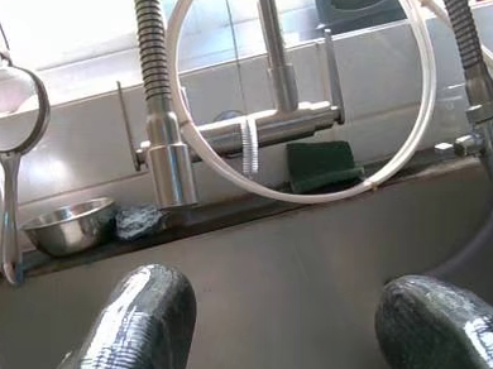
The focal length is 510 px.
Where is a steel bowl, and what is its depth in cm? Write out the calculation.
Location: (73, 229)
Endpoints: (33, 242), (115, 214)
Span in the image = √((115 - 33)² + (242 - 214)²) = 87 px
Physical span ≈ 7.5 cm
Depth = focal length × physical span / span in the image = 510 × 7.5 / 87 = 44.0 cm
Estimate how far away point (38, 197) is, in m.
0.47
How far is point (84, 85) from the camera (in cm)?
49.3
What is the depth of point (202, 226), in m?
0.45
